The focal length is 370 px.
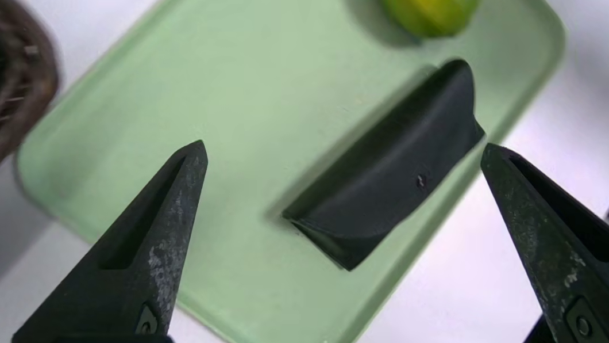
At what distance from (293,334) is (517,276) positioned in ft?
0.674

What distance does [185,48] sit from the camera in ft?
0.891

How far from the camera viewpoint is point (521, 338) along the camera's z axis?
0.326 m

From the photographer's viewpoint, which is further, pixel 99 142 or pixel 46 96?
pixel 99 142

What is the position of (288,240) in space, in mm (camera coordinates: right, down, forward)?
(-12, 52, 285)

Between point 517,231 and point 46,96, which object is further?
point 46,96

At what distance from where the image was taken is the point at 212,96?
0.902 feet

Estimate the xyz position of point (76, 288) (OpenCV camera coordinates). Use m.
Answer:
(-0.044, 0.022, 0.072)

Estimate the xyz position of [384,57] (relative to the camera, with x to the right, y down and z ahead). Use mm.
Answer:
(65, -93, 300)

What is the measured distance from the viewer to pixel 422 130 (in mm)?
266

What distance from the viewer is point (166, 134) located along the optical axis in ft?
0.883

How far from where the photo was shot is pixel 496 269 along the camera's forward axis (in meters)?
0.321

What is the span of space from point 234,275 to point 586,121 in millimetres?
349

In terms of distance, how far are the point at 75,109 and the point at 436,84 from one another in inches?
10.18

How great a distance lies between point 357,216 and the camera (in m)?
0.259

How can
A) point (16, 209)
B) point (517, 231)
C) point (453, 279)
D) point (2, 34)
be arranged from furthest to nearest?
point (453, 279) > point (16, 209) > point (2, 34) > point (517, 231)

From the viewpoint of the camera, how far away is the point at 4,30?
0.159m

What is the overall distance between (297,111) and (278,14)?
0.076 meters

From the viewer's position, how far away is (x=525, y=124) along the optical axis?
327mm

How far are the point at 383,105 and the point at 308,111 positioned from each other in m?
0.063

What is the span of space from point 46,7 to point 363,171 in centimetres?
24.7

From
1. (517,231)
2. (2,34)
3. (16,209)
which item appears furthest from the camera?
(16,209)

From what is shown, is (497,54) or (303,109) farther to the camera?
(497,54)
